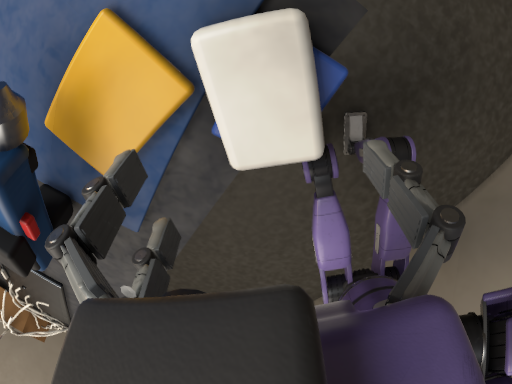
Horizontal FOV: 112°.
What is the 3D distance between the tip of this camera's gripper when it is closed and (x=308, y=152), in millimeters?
112

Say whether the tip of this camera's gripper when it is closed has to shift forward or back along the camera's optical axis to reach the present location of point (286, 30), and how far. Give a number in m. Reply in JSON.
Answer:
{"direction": "forward", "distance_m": 0.022}

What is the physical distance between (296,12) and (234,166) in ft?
0.523

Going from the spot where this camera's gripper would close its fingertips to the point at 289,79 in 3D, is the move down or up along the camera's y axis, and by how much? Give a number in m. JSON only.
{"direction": "up", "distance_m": 0.084}

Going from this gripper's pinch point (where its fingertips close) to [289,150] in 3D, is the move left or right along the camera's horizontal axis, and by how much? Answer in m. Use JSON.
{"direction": "right", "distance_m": 0.031}

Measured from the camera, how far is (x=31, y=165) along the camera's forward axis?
20.4cm

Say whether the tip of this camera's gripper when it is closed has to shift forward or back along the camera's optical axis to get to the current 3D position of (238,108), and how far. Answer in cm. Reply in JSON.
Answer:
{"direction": "forward", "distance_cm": 7.0}

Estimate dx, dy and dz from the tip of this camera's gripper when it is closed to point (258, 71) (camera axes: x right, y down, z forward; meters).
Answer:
(0.001, -0.090, 0.046)

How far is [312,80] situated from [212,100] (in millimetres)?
89

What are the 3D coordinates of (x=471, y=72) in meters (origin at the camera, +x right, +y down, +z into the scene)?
(0.957, -0.531, 0.803)

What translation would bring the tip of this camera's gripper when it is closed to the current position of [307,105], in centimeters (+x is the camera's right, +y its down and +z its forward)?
(4.4, -6.7, 6.4)

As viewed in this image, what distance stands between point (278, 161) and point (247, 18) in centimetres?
13.8

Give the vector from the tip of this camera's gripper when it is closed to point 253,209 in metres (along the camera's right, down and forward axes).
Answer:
(-0.014, 0.103, 1.263)

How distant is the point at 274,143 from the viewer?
24.6 cm

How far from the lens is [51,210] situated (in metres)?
0.313

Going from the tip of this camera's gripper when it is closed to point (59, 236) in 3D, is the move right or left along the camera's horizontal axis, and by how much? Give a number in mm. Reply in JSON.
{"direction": "left", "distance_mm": 79}

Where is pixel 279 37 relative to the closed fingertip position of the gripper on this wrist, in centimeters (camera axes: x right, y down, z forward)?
(1.7, -11.2, 2.6)

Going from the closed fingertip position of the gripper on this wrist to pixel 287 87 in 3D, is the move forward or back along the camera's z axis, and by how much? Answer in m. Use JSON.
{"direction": "forward", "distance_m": 0.054}

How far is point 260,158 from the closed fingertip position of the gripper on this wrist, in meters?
0.107

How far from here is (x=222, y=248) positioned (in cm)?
166.9
